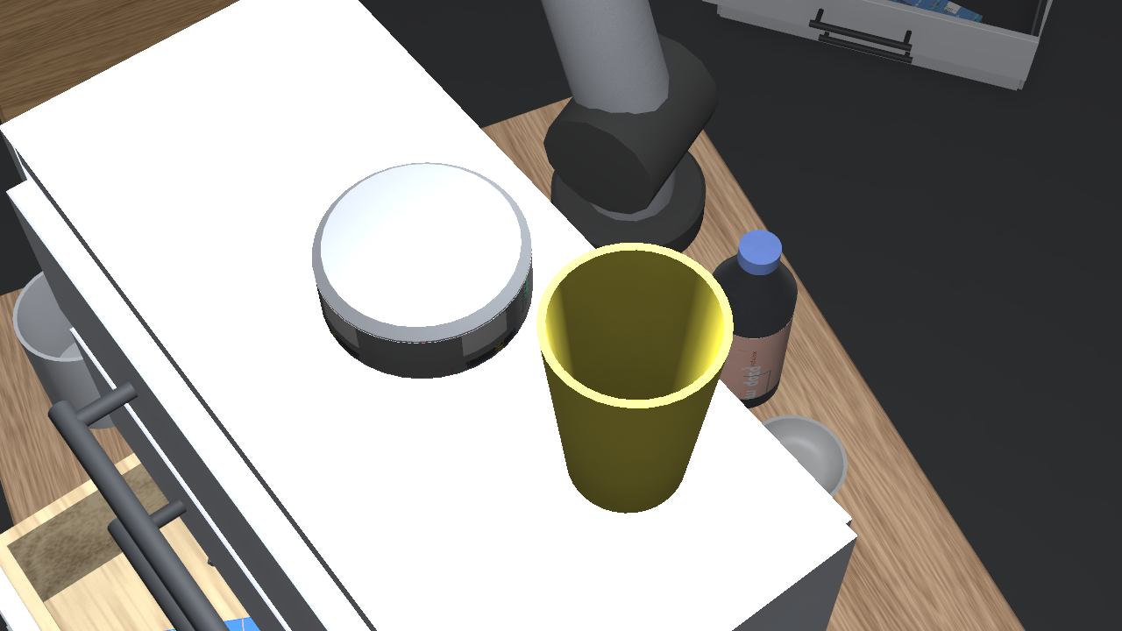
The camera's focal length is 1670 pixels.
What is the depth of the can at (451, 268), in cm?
63.6
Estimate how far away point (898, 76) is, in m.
2.70
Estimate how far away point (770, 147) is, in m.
2.62
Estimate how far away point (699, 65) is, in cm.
128.2
